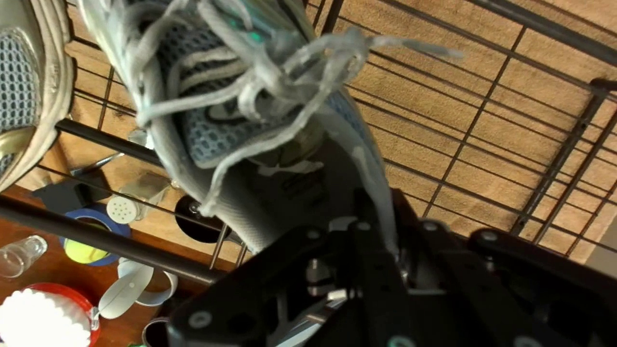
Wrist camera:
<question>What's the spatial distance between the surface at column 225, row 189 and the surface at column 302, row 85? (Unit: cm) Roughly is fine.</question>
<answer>6 centimeters.</answer>
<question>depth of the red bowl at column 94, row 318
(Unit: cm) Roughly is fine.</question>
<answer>52 centimeters.</answer>
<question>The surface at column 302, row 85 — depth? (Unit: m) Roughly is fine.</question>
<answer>0.12 meters.</answer>
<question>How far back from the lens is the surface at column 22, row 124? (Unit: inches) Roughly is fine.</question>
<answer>8 inches.</answer>
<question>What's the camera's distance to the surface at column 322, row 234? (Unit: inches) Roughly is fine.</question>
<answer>5 inches.</answer>
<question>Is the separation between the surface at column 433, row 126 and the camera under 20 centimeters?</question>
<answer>No.</answer>
